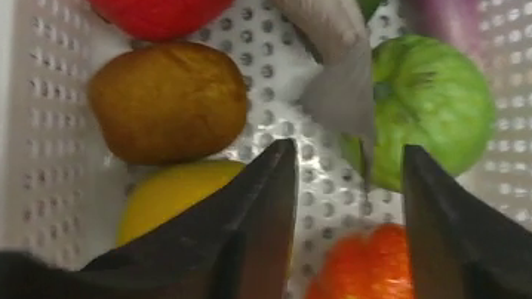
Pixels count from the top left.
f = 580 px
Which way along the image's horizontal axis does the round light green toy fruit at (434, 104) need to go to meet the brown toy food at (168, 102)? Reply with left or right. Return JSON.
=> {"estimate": "left"}
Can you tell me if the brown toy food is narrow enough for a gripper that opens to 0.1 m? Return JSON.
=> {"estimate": true}
